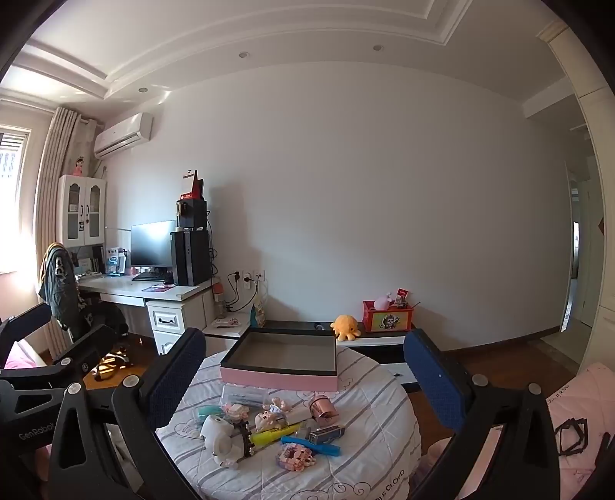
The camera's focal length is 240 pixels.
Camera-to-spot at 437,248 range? About 5.4 feet from the camera.
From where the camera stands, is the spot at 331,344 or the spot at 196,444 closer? The spot at 196,444 is nearer the lens.
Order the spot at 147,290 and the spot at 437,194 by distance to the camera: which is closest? The closer one is the spot at 147,290.
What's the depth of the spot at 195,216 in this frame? Depth: 4.9 feet.
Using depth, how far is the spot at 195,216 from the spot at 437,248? About 5.9 feet.
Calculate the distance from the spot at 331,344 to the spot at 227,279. It comes to 4.1 feet.
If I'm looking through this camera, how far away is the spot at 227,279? Depth: 5.8 feet.
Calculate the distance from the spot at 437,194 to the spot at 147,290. That's roughly 7.4 feet.
